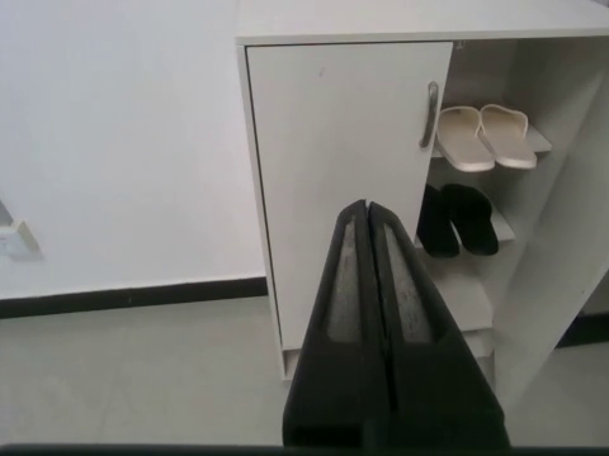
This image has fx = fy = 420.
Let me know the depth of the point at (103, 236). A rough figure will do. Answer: It's about 43 inches away.
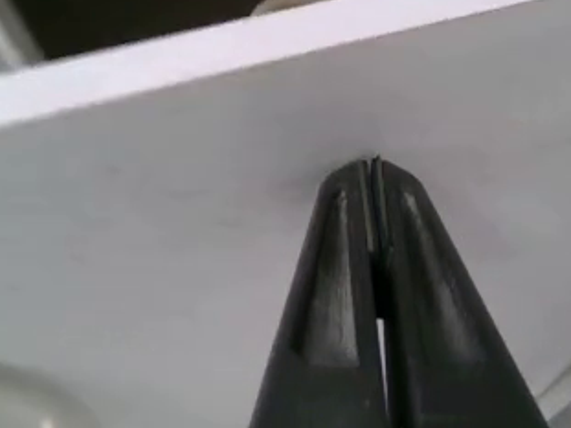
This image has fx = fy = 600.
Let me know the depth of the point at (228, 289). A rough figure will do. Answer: It's about 7 inches away.
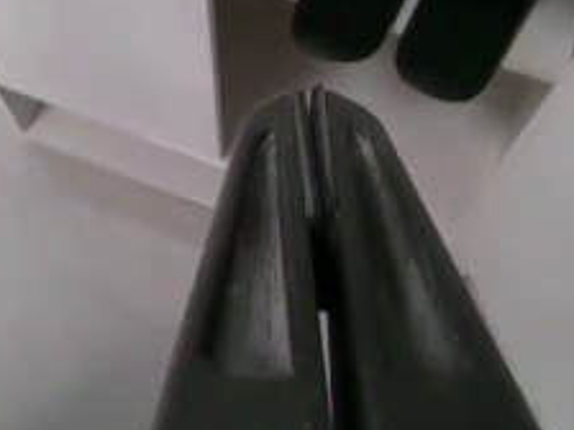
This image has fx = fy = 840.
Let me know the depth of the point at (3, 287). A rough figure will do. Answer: It's about 40 inches away.
